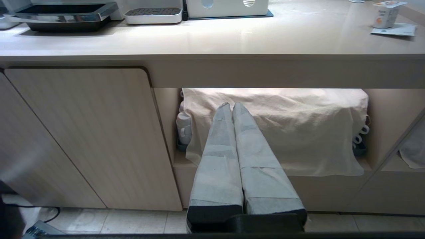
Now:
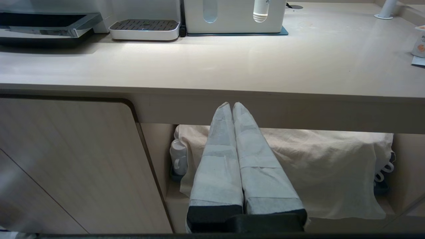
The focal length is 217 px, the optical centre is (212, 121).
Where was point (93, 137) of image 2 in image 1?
[115, 102]
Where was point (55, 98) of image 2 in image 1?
[87, 68]
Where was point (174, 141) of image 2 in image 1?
[180, 112]
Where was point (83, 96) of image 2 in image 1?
[109, 65]
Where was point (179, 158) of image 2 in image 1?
[184, 127]
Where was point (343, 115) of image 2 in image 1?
[314, 73]
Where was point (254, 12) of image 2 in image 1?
out of view
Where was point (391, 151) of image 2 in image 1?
[366, 115]
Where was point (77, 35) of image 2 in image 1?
[101, 19]
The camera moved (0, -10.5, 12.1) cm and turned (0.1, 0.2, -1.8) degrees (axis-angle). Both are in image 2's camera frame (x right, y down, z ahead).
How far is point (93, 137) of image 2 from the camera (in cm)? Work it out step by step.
In image 1: (115, 102)
Lens distortion: small
Corrected for the turn = (115, 102) rotated by (-0.1, -0.2, 1.8) degrees = (115, 99)
Parallax in y = 99 - 137 = -38 px
Pixels from centre = 99 - 121 = -22 px
Depth = (focal length · move down - pixels from centre · move ahead) / parallax = (217 · (-10.5) - (-22) · 12.1) / (-38) = (-2278.5 - (-266.2)) / (-38) = -2012.3 / (-38) = 53.0 cm
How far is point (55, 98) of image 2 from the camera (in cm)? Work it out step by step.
In image 1: (87, 68)
Lens distortion: small
Corrected for the turn = (87, 68) rotated by (-0.1, -0.2, 1.8) degrees = (88, 64)
Parallax in y = 64 - 98 = -34 px
Pixels from centre = 64 - 121 = -57 px
Depth = (focal length · move down - pixels from centre · move ahead) / parallax = (217 · (-10.5) - (-57) · 12.1) / (-34) = (-2278.5 - (-689.7)) / (-34) = -1588.8 / (-34) = 46.7 cm
